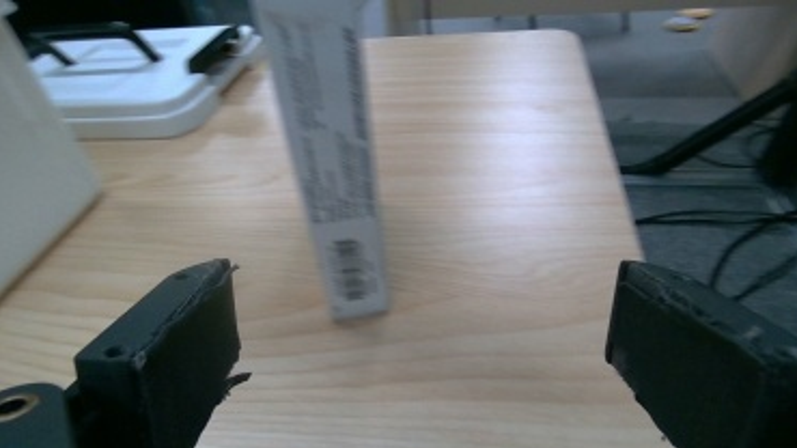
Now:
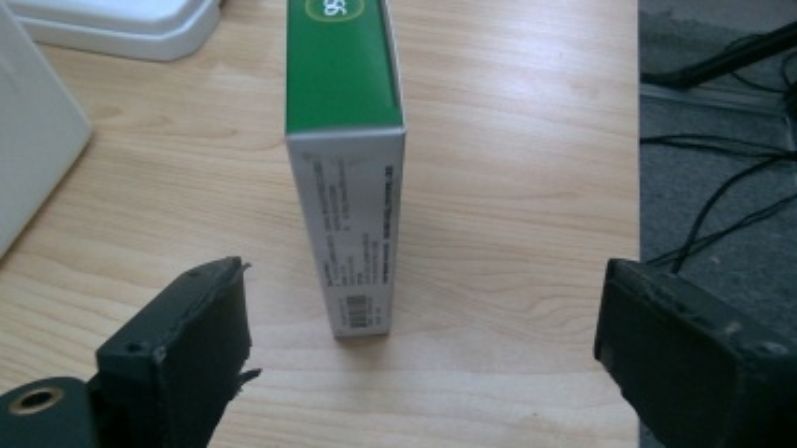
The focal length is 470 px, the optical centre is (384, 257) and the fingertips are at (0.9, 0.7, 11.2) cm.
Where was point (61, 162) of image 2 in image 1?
[68, 210]
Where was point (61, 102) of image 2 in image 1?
[73, 156]
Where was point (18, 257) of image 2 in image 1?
[18, 294]
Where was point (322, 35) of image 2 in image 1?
out of view
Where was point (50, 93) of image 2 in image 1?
[64, 146]
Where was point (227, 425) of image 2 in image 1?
[221, 415]
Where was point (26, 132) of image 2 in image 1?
[39, 176]
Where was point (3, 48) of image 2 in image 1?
[28, 101]
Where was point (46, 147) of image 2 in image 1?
[55, 193]
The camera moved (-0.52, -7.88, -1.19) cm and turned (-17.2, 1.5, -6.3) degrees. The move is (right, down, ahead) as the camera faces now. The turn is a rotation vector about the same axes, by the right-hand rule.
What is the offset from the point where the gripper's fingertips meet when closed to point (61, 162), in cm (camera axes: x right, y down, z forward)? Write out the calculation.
Same point in image 1: (68, 210)
Lens distortion: small
With the camera's turn undone = (68, 210) rotated by (17.2, -1.5, 6.3) degrees = (35, 15)
Parallax in y = 15 − 162 = -147 px
Pixels from centre = 15 − 257 = -242 px
Depth = (focal length × move down − pixels from centre × move ahead) / parallax = (470 × (-7.88) − (-242) × (-1.19)) / (-147) = (-3703.6 − 287.98) / (-147) = -3991.58 / (-147) = 27.2 cm
Right of the camera ≈ -19.0 cm
Down from the camera ≈ -5.6 cm
Offset = (right, down, depth) − fingertips = (-19.0, -5.6, 27.2) − (0.9, 0.7, 11.2) = (-19.9, -6.3, 16.0) cm
Between the fingers? no
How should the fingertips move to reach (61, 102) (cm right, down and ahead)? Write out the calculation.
Same point in image 1: (73, 156)
Lens distortion: small
With the camera's turn undone = (73, 156) rotated by (17.2, -1.5, 6.3) degrees = (34, -53)
Parallax in y = -53 − 102 = -155 px
Pixels from centre = -53 − 257 = -310 px
Depth = (focal length × move down − pixels from centre × move ahead) / parallax = (470 × (-7.88) − (-310) × (-1.19)) / (-155) = (-3703.6 − 368.9) / (-155) = -4072.5 / (-155) = 26.3 cm
Right of the camera ≈ -18.3 cm
Down from the camera ≈ -8.8 cm
Offset = (right, down, depth) − fingertips = (-18.3, -8.8, 26.3) − (0.9, 0.7, 11.2) = (-19.2, -9.5, 15.1) cm
Between the fingers? no
